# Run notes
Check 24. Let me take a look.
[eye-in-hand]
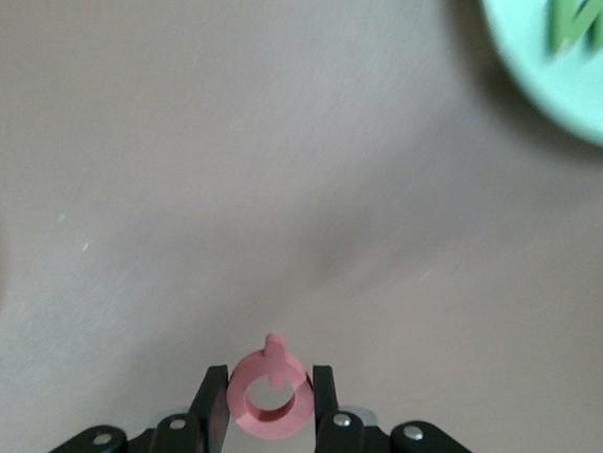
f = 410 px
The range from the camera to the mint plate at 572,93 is 21.6 centimeters.
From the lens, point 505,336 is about 24.4 centimeters away.
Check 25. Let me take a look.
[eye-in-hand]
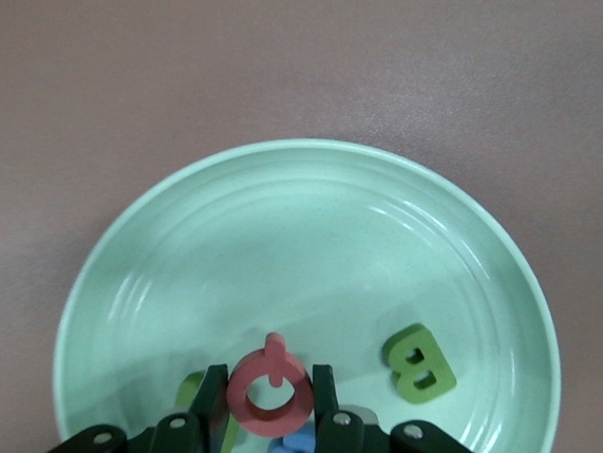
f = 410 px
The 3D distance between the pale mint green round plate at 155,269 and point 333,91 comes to 10.6 centimeters.
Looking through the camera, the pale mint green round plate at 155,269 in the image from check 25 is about 17.2 centimeters away.
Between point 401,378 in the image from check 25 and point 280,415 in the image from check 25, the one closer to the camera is point 280,415 in the image from check 25.
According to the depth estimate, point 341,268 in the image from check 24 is 23.5 centimeters from the camera.
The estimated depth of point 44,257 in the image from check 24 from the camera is 22.7 centimeters.
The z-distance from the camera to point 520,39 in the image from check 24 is 21.0 centimeters.
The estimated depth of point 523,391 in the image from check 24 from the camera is 24.9 centimeters.
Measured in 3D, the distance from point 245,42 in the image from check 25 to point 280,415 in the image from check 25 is 14.8 centimeters.
